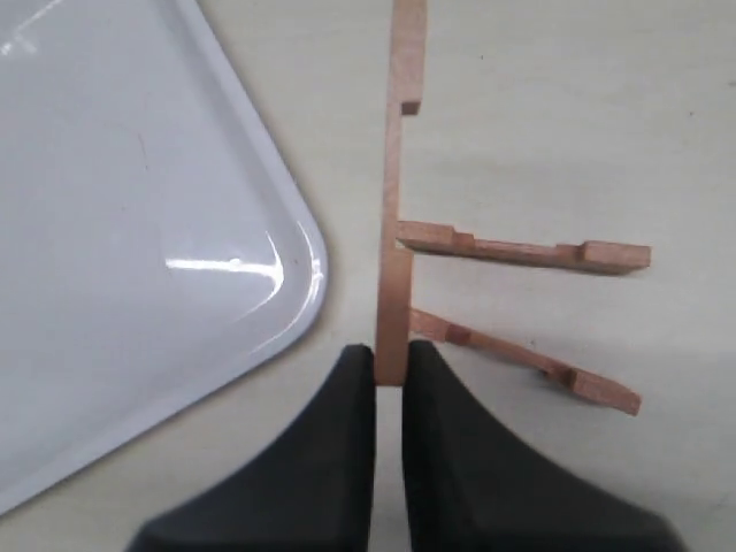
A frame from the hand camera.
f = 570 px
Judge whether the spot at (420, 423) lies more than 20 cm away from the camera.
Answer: No.
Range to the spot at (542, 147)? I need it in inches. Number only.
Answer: 7.9
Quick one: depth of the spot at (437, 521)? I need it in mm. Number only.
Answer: 64
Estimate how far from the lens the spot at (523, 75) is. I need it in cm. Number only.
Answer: 20.5
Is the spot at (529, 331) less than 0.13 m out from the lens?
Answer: No.
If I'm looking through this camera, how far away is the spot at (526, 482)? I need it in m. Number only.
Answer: 0.065
